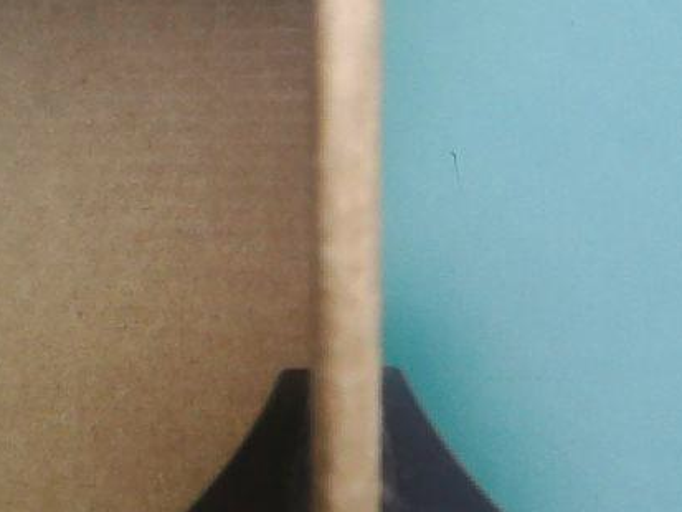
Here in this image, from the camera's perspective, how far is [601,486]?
34.8 cm

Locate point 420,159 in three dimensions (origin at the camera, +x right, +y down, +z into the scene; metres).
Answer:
(0.038, -0.047, 0.392)

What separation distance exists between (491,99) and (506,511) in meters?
0.188

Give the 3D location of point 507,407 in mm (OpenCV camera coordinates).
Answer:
(72, 66, 361)

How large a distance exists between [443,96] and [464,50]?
1.05 inches

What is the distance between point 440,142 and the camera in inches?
15.45

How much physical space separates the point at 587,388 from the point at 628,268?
0.057 m

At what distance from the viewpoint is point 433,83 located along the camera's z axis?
400mm

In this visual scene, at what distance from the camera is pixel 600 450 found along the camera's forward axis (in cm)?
35.2

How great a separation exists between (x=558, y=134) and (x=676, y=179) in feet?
0.182

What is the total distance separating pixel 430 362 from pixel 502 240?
6.6cm

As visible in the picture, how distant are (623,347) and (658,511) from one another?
0.067 metres

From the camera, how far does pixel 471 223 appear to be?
1.251 ft

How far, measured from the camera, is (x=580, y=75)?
1.281ft

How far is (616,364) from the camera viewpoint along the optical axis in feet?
1.177

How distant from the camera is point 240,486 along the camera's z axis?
0.086m

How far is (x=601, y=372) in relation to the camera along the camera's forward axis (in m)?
0.359

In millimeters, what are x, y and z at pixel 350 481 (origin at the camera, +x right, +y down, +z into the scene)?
(1, 19, 71)
